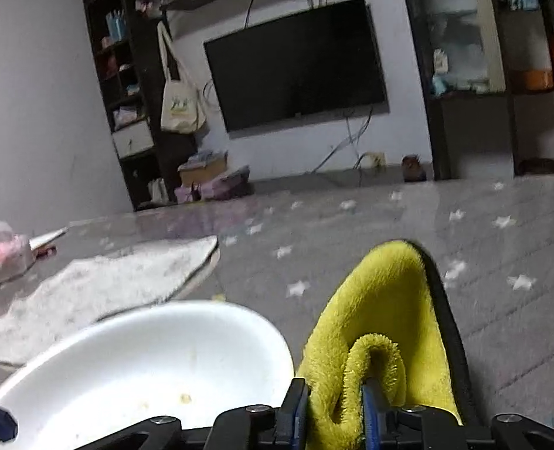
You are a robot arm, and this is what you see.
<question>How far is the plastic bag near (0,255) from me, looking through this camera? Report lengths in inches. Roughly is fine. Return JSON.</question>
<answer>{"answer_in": 27}</answer>
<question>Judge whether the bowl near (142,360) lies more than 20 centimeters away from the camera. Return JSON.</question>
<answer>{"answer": true}</answer>
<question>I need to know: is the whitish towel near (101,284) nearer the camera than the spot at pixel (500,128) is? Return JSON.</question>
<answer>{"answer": true}</answer>
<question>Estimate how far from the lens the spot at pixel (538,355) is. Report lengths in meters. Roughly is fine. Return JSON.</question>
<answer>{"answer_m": 0.21}</answer>
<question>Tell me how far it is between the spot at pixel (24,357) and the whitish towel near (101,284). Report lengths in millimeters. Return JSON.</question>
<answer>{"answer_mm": 167}</answer>
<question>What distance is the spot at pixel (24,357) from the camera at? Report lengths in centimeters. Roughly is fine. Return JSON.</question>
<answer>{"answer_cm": 38}</answer>
